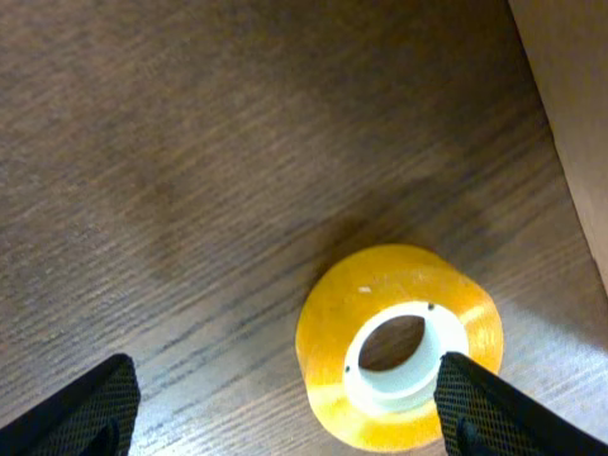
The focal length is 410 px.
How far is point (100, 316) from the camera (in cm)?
11.7
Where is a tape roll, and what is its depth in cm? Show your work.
Position in the image: (390, 283)
Edges: (322, 423), (457, 271)
Span in pixels = √((457 - 322)² + (423 - 271)²) = 203 px
Physical span ≈ 5.5 cm
Depth = focal length · physical span / span in pixels = 410 · 5.5 / 203 = 11.1 cm
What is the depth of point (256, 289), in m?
0.120
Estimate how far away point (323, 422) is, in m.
0.111
